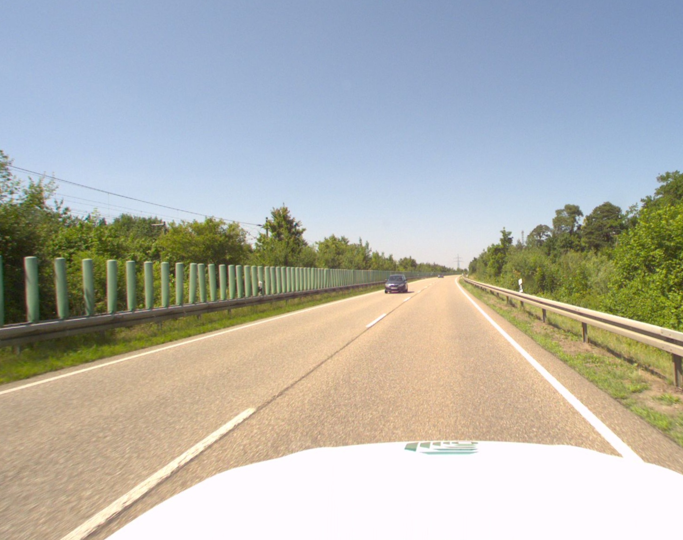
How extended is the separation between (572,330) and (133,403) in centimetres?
987

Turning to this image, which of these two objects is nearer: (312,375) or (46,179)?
(312,375)

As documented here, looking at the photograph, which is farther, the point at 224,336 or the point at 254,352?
the point at 224,336

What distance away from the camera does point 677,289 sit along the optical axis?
1088cm

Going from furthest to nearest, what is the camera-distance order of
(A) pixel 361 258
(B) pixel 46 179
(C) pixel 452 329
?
(A) pixel 361 258 → (B) pixel 46 179 → (C) pixel 452 329

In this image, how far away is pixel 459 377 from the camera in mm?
6447

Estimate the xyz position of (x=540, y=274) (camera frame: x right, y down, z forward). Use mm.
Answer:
(15661, 374, 33032)

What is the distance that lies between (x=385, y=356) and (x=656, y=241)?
28.8 ft

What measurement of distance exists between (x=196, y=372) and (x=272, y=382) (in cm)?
168

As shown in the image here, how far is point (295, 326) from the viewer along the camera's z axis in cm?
1405

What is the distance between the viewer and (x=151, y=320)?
12508 millimetres

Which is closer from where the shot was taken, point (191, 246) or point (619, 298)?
point (619, 298)

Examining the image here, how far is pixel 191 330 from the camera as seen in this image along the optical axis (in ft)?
42.8

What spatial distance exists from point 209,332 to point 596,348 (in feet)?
32.9

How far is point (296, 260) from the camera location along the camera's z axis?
36404mm

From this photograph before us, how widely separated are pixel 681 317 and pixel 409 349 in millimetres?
6566

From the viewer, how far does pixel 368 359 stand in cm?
818

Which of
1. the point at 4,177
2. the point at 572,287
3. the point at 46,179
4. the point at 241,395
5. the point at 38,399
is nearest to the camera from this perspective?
the point at 241,395

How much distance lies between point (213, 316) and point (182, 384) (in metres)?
9.50

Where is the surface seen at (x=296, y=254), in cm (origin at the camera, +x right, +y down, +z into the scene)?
(-312, -122, 3684)

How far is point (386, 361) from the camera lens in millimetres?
7875

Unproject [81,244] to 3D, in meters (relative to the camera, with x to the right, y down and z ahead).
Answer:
(-10.91, -1.08, 22.56)

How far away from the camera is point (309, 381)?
672cm
